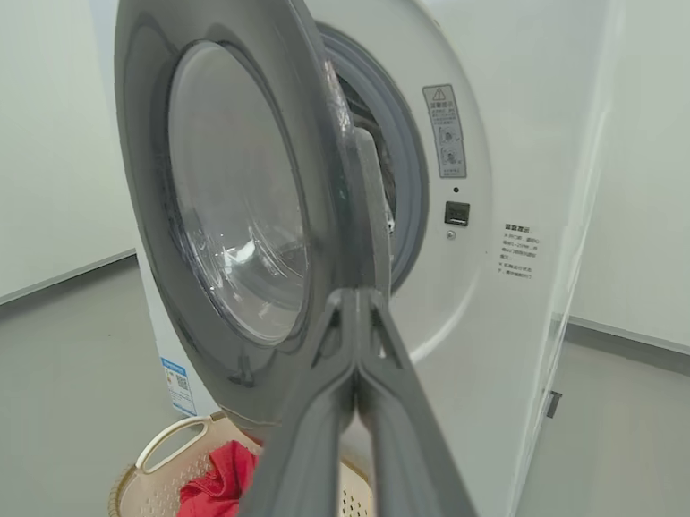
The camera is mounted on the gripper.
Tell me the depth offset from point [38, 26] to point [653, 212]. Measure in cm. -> -26.0
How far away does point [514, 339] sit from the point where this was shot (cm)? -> 40.7
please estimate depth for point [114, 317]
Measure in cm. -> 116.7
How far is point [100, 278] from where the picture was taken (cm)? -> 141.1
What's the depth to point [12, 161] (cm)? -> 107.6
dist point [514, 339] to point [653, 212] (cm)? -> 59.8
